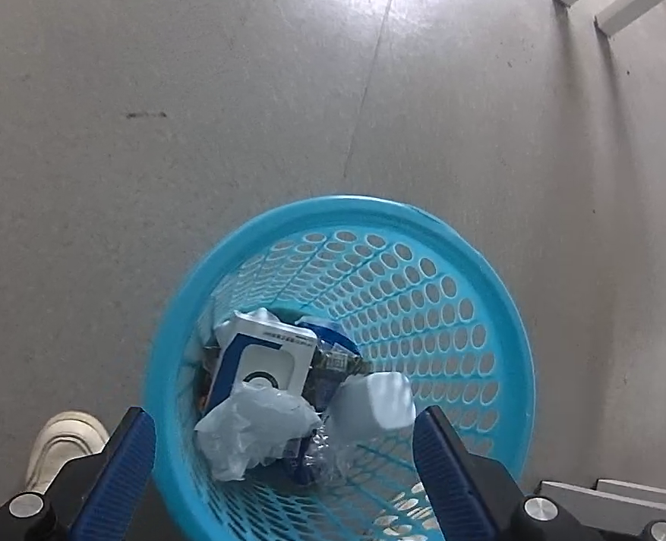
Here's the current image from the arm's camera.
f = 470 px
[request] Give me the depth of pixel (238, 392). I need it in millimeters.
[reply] Roughly 346 millimeters from the viewpoint.
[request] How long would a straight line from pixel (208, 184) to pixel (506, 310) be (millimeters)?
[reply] Roughly 371 millimeters in a straight line.
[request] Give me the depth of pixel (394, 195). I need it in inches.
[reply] About 24.7 inches from the camera.
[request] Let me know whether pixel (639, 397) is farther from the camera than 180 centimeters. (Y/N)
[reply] N
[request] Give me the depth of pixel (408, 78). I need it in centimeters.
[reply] It's roughly 68.0 centimeters from the lens.
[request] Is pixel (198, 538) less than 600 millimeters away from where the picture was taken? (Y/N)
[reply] Y
